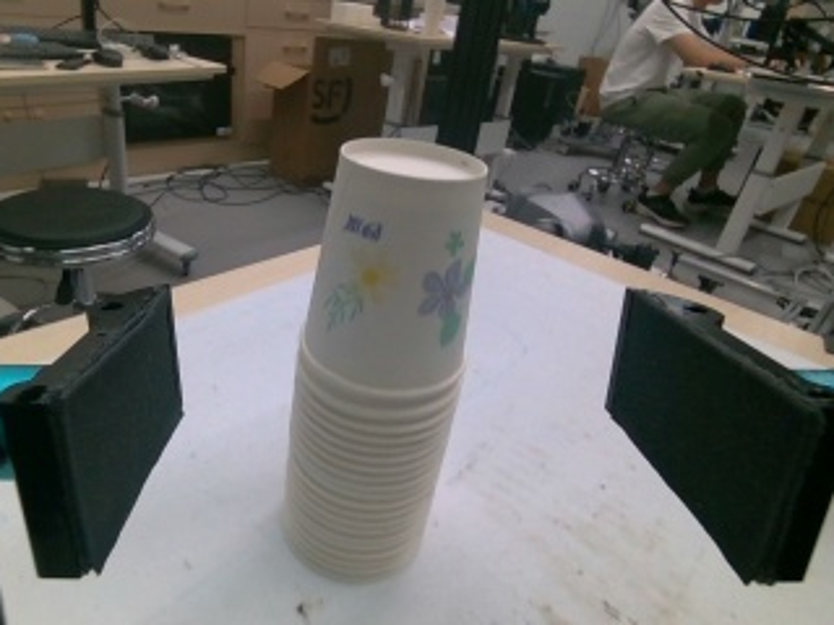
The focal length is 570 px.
the flowered cup near (400, 246) physical width:
5.6 cm
camera depth of the flowered cup near (400, 246):
19.0 cm
physical length of the flowered cup near (400, 246):
9.0 cm
